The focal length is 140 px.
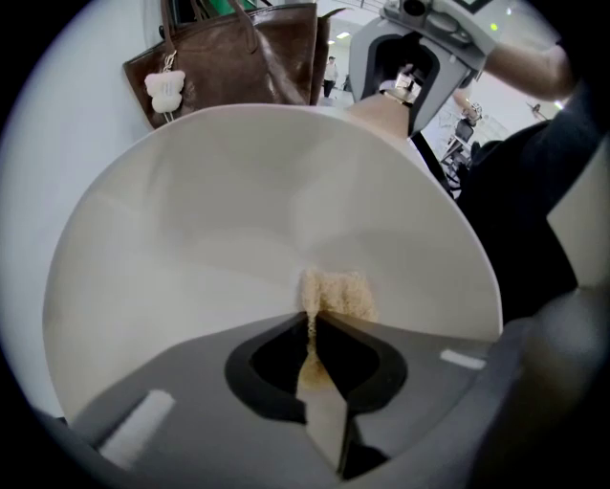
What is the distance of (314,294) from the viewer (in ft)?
0.397

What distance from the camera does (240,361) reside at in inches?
1.92

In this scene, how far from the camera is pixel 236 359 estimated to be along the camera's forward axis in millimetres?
49

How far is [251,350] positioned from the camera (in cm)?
5.7

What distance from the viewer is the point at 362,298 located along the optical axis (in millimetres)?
123

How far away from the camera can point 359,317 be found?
0.389ft
